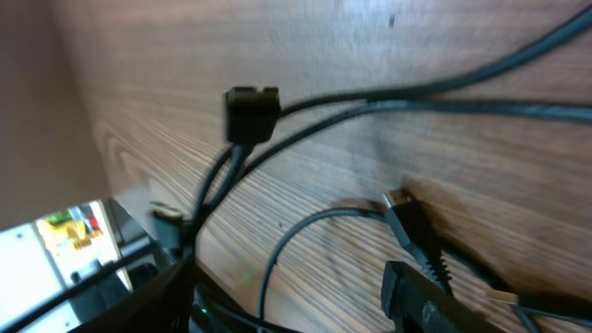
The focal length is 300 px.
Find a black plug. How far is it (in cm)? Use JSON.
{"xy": [253, 107], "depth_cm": 10.5}
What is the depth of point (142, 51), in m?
0.357
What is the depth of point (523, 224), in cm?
13.2
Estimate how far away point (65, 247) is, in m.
1.939
